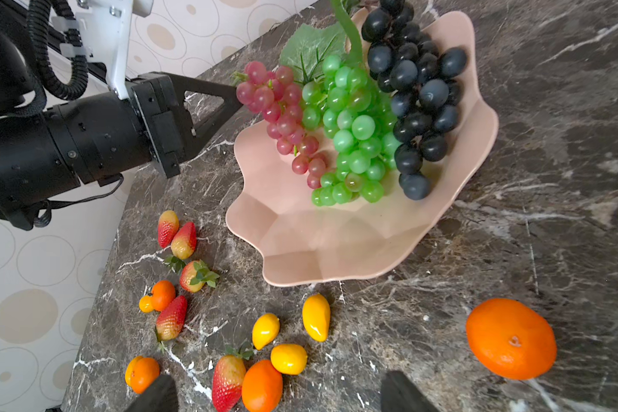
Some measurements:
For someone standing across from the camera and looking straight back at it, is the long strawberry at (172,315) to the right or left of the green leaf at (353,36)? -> Right
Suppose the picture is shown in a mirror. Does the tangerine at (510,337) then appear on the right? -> No
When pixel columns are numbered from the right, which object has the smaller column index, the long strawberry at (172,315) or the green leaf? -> The green leaf
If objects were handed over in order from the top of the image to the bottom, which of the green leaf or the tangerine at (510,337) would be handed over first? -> The green leaf
